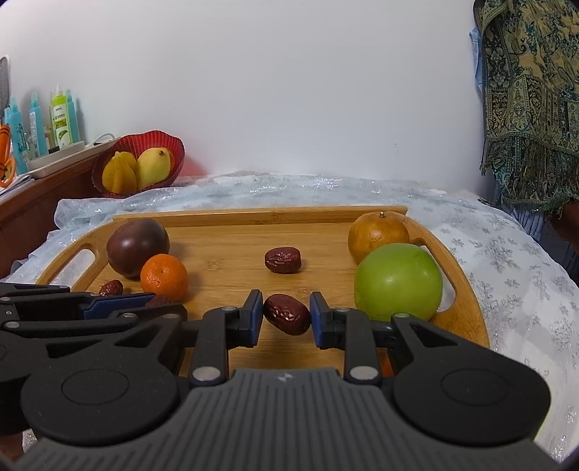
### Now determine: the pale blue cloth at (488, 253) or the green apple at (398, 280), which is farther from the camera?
the pale blue cloth

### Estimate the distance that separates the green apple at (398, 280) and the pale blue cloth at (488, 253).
roughly 0.21 metres

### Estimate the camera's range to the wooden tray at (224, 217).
roughly 0.31 metres

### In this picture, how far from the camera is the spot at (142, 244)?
roughly 0.22 metres

